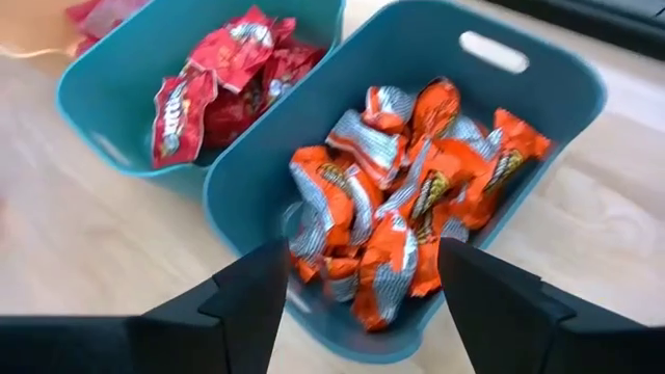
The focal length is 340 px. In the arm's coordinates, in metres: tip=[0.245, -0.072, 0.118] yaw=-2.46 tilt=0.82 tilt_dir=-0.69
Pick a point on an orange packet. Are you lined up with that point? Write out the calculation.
Orange packet: at (389, 261)
Going straight down, the gripper lands at: (386, 291)
Gap right in the picture ≈ 0.003 m
Gap up in the picture ≈ 0.016 m
Picture right, in the arm's axes = (cos(yaw), sin(yaw)) = (cos(-2.46), sin(-2.46)) = (-0.777, -0.630)
Picture up, in the arm's axes = (-sin(yaw), cos(yaw)) = (0.630, -0.777)
Move = gap right × picture right + gap up × picture up = 0.003 × (-0.777, -0.630) + 0.016 × (0.630, -0.777) = (0.008, -0.014) m
Goal = tip + move = (0.245, -0.072) + (0.008, -0.014) = (0.253, -0.086) m
Length of the move = √(0.008² + (-0.014)²) = 0.016 m
Lined up (within 0.02 m)? 0.016 < 0.02, so yes
